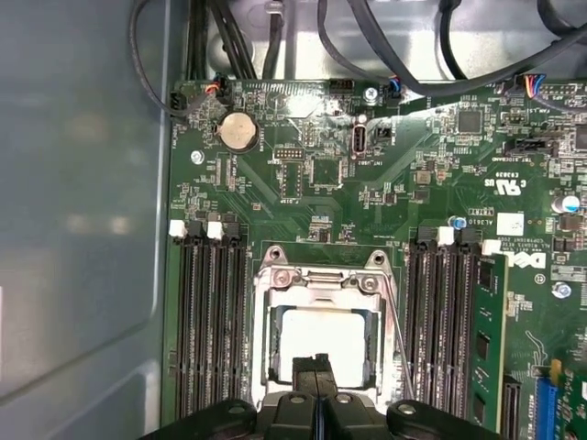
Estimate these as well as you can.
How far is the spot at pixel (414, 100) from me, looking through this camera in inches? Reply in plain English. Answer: By my estimate, the spot at pixel (414, 100) is 7.6 inches from the camera.
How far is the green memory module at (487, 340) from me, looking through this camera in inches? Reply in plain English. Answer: By my estimate, the green memory module at (487, 340) is 6.6 inches from the camera.
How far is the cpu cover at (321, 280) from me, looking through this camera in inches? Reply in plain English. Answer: By my estimate, the cpu cover at (321, 280) is 7.5 inches from the camera.
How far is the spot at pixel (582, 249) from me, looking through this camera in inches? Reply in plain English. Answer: By my estimate, the spot at pixel (582, 249) is 7.2 inches from the camera.
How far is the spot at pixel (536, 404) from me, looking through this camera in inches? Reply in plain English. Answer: By my estimate, the spot at pixel (536, 404) is 7.3 inches from the camera.
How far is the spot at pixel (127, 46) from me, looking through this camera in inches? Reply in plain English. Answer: By my estimate, the spot at pixel (127, 46) is 6.5 inches from the camera.
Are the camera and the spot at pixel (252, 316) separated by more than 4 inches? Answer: yep
